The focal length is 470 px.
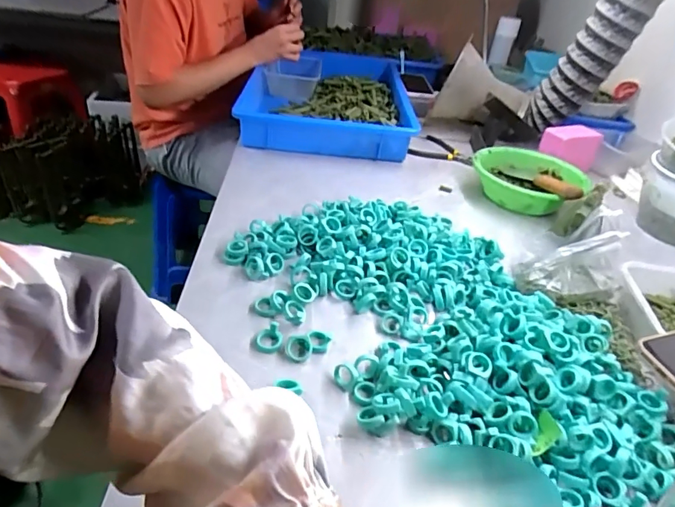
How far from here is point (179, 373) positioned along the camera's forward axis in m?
0.277

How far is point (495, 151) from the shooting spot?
93.3 centimetres

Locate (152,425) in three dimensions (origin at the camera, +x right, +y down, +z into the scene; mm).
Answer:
(-107, 100, 268)

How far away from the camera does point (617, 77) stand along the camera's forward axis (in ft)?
3.554

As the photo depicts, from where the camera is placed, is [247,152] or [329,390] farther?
[247,152]

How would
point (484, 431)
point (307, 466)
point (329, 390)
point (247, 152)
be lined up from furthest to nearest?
point (247, 152) → point (329, 390) → point (484, 431) → point (307, 466)

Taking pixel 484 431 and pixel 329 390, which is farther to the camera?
pixel 329 390

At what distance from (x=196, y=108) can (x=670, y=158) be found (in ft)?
3.433

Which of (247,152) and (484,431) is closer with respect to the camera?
(484,431)

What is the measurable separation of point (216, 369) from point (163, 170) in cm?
114.8

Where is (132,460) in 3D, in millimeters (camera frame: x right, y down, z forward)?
(-127, 128, 285)

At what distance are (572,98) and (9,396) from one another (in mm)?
1101

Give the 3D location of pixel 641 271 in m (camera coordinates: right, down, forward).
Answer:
(0.428, 0.025, 0.670)

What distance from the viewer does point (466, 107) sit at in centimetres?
110.1

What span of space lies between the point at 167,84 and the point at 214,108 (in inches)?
5.63

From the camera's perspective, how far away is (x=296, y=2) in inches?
49.56

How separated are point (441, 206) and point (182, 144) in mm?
742

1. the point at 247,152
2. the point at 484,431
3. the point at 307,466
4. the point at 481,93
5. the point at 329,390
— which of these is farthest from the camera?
the point at 481,93

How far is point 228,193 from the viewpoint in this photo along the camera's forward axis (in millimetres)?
777

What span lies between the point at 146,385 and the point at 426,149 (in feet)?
2.942

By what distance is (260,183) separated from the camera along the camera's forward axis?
843mm

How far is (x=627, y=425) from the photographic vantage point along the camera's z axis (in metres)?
0.464

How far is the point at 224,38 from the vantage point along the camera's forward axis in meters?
1.342
